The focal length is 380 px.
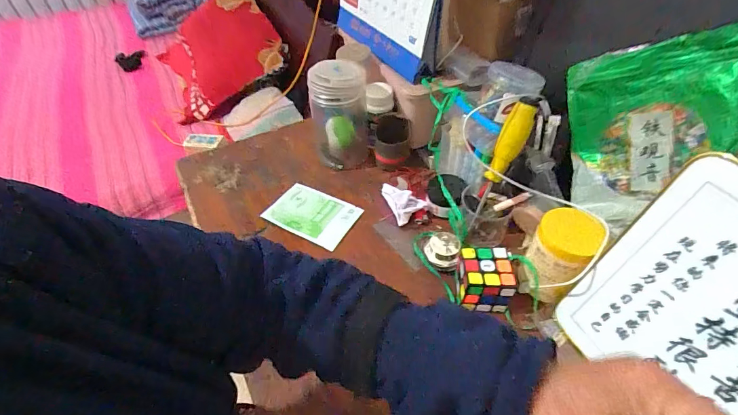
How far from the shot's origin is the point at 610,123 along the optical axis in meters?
0.458

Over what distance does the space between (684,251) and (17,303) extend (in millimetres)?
471

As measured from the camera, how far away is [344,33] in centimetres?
73.6

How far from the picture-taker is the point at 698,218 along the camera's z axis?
0.315 meters

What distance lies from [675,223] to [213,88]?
1933 mm

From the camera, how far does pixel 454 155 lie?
579 mm

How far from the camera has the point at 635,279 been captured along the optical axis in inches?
14.33

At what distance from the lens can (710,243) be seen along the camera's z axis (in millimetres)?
310

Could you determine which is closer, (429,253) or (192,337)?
(192,337)

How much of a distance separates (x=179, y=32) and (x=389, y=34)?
1.686 meters

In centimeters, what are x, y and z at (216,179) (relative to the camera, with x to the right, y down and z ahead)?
(-25.7, -4.7, 64.5)

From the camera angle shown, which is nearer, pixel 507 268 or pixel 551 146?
pixel 507 268

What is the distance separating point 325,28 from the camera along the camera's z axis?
1.261 metres

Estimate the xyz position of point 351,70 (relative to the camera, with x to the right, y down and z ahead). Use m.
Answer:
(-0.026, -0.203, 0.567)

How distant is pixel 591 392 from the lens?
0.597 ft

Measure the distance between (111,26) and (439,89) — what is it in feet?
7.113

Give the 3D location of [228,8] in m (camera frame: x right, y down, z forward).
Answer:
(-0.620, -0.877, 1.686)

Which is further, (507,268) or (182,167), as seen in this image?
(182,167)

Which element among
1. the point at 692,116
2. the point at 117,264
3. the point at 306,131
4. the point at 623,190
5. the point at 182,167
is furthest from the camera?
the point at 306,131

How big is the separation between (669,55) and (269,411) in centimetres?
55.3

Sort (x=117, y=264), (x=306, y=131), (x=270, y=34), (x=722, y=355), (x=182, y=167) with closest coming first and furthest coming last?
1. (x=117, y=264)
2. (x=722, y=355)
3. (x=182, y=167)
4. (x=306, y=131)
5. (x=270, y=34)

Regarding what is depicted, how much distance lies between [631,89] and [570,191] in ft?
0.451

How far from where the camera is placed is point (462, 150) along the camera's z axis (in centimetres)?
55.7
